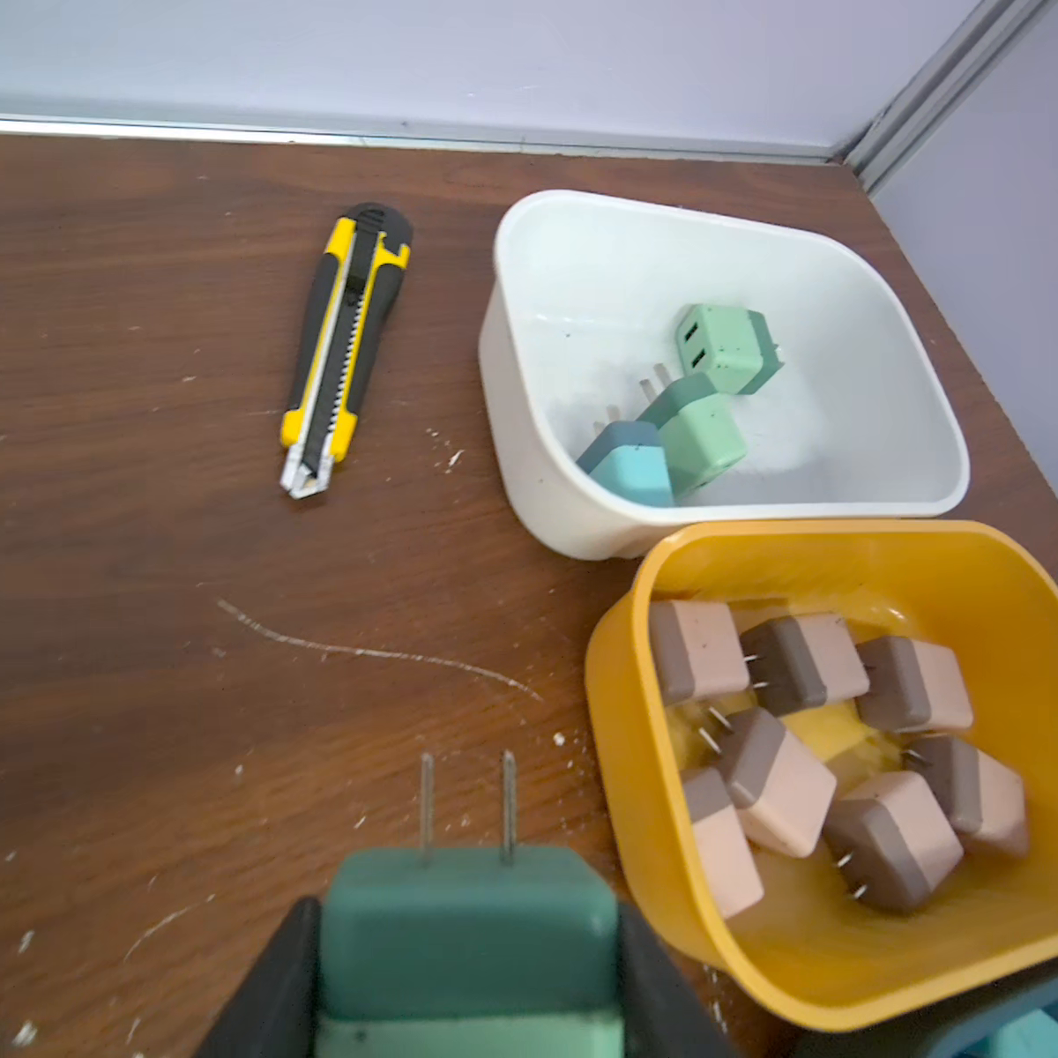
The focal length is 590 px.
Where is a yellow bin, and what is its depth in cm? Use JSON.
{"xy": [637, 587], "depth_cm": 21.6}
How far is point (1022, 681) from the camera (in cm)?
29.6
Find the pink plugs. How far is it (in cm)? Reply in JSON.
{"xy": [792, 786], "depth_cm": 24.6}
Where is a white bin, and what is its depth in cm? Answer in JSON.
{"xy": [502, 275], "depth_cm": 25.2}
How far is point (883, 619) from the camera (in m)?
0.328
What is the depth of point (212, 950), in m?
0.199
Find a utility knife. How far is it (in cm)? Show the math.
Position in the image: (347, 347)
Opposite edges: (301, 340), (374, 363)
Span in pixels = √((374 − 301)² + (363 − 340)²) = 77 px
Actual span ≈ 3.5 cm
Distance = focal length × actual span ÷ span in pixels = 590 × 3.5 ÷ 77 = 26.8 cm
